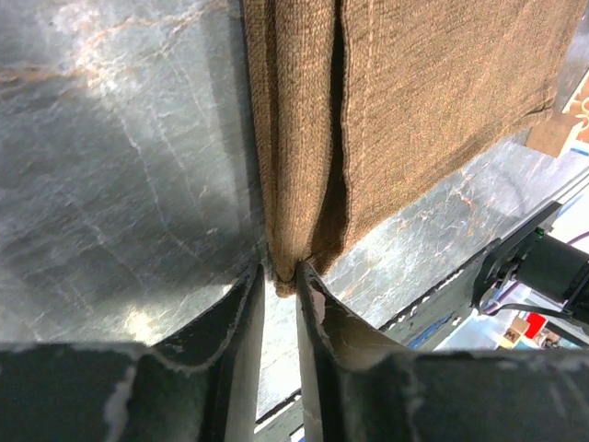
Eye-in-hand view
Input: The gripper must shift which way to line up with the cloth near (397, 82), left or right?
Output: Right.
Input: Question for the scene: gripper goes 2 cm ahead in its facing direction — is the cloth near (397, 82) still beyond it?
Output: yes
